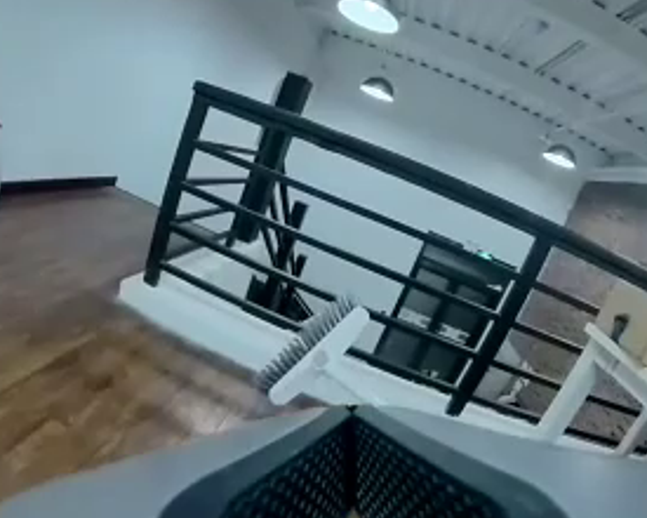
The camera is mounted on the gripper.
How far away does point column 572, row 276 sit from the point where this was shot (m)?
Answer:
5.106m
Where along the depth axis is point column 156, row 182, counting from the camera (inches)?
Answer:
133.2in
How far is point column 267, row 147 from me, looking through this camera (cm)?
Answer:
220.7cm
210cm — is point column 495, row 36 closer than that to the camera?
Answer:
no
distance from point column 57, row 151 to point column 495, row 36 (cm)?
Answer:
477.0cm
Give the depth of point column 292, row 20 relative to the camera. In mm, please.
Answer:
4415mm
